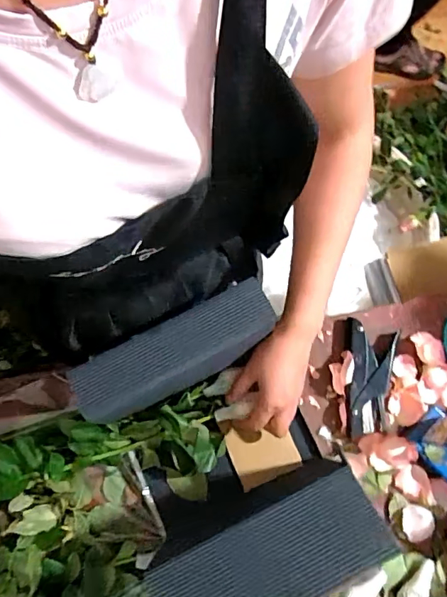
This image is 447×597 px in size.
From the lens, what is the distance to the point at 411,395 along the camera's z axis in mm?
639

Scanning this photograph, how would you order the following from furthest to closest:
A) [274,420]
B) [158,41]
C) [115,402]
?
[274,420], [115,402], [158,41]

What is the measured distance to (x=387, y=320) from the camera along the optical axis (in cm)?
68.2

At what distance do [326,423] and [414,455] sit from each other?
0.384 feet

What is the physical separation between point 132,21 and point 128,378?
0.336 meters

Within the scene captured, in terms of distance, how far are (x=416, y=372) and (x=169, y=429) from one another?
34.5 cm

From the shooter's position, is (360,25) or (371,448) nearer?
(360,25)

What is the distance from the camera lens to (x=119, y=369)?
0.480 meters

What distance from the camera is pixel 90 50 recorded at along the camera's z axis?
22.1 centimetres

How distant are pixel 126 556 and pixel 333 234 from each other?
0.437 metres

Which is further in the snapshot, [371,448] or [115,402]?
[371,448]

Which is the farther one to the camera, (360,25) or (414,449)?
(414,449)

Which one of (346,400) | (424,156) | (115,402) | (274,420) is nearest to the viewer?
(115,402)

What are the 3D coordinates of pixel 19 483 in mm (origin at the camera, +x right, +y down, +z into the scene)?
(-244, 221, 583)

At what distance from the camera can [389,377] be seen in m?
0.649

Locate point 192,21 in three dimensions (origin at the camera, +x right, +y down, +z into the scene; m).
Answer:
(-0.015, -0.138, 0.237)

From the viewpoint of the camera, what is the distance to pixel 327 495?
45.3cm

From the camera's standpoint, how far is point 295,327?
1.747 feet

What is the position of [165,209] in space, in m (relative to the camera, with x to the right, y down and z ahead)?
(-0.037, -0.057, 0.307)

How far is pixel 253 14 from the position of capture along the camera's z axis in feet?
0.759

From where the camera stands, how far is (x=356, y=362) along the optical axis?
2.110 feet

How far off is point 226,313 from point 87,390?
0.512 ft

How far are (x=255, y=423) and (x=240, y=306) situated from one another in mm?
164
